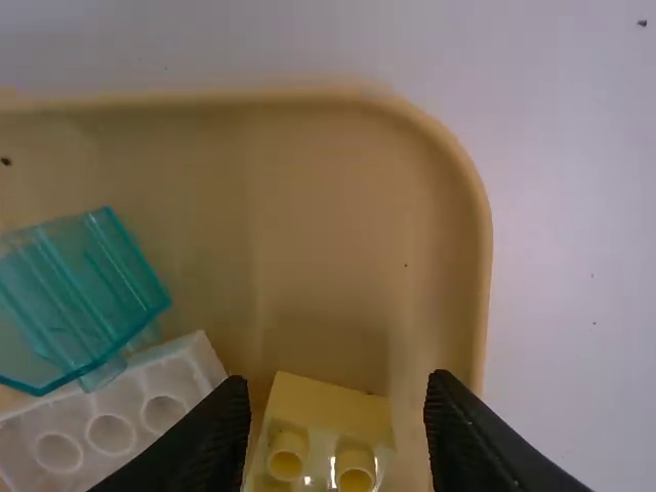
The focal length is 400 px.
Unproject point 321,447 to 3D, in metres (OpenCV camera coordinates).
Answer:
(-0.004, 0.045, 0.090)

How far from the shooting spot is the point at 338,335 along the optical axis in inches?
4.28

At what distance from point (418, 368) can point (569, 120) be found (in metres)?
0.073

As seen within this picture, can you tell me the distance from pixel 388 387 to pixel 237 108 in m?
0.084

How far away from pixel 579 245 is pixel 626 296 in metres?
0.020

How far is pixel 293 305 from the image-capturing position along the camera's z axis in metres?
0.107

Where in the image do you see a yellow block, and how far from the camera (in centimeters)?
(333, 406), 9.9 centimeters

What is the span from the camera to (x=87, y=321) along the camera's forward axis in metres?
0.092

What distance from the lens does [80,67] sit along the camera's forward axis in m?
0.094

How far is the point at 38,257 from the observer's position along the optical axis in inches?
3.50

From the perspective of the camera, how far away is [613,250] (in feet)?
0.331

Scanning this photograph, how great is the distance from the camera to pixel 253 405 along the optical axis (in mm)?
115

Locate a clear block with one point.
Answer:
[168, 384]

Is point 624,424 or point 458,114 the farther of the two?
point 624,424

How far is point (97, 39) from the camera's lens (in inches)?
3.65

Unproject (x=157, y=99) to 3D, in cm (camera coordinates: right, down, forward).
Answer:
(-4.2, -3.5, 9.4)

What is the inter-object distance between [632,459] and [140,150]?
162mm

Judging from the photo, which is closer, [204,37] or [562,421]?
[204,37]

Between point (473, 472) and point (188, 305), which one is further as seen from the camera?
point (188, 305)
